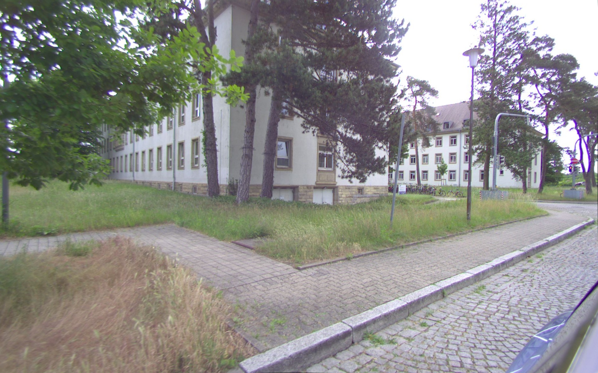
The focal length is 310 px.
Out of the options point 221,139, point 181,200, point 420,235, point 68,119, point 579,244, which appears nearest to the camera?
point 68,119

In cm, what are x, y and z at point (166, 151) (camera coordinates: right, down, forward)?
(-1154, -272, 2768)

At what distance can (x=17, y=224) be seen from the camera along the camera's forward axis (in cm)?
734

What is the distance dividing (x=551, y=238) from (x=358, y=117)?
7.84m

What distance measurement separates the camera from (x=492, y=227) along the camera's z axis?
9.60 metres

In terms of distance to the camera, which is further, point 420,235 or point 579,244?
point 579,244

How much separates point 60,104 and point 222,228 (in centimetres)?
488

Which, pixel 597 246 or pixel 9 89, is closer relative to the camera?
pixel 9 89

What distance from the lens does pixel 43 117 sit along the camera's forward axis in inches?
115

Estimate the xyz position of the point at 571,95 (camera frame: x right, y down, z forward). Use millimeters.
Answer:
(33748, -10263, 37797)

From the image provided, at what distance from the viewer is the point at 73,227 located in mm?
7784

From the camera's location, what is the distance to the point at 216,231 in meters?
7.32

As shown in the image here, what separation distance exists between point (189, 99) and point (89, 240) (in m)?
4.63

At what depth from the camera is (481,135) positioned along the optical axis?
34.9 m

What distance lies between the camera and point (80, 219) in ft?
26.8

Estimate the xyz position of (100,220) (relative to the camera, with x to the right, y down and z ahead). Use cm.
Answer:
(-521, 98, 828)

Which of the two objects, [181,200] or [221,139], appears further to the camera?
[221,139]

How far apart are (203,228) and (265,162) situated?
8.23 metres

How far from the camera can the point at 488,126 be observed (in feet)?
112

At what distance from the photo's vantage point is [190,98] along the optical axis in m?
3.78

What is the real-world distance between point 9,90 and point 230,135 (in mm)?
16300

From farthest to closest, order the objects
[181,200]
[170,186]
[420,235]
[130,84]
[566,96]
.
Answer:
[566,96] > [170,186] > [181,200] > [420,235] > [130,84]

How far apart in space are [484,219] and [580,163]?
35.5m
